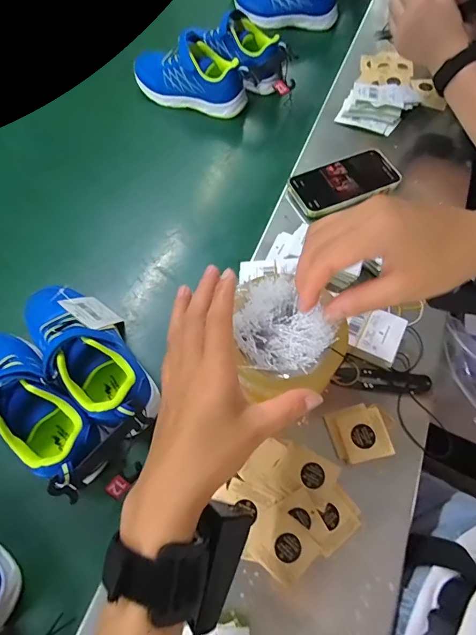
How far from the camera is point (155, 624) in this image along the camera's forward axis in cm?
18.6

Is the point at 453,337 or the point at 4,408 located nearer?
the point at 4,408

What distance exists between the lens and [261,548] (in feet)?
1.102

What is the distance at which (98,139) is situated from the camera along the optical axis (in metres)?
0.657

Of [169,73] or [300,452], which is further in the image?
[169,73]

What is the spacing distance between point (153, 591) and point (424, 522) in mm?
313

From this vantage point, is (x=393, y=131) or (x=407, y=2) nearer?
(x=407, y=2)

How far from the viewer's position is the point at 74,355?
401mm

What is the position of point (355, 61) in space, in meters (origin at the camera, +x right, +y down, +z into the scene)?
(0.207, -0.451, 0.670)

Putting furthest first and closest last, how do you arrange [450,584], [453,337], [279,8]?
[279,8]
[453,337]
[450,584]

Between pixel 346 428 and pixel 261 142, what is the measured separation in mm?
544

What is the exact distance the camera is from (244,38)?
654 millimetres

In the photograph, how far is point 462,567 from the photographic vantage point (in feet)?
1.056

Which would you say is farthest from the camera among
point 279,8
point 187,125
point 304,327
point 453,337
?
point 279,8

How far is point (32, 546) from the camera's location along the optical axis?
370 millimetres

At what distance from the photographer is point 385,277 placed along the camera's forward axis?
0.769 ft

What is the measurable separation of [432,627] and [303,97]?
30.62 inches

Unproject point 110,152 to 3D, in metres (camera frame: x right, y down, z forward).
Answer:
(-0.222, -0.286, 0.659)

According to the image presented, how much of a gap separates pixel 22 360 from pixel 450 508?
18.93 inches

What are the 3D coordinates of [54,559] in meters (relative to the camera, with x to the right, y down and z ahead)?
(-0.176, 0.232, 0.364)

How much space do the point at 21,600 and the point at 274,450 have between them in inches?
10.54

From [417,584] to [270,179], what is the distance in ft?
1.825

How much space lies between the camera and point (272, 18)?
2.557 ft
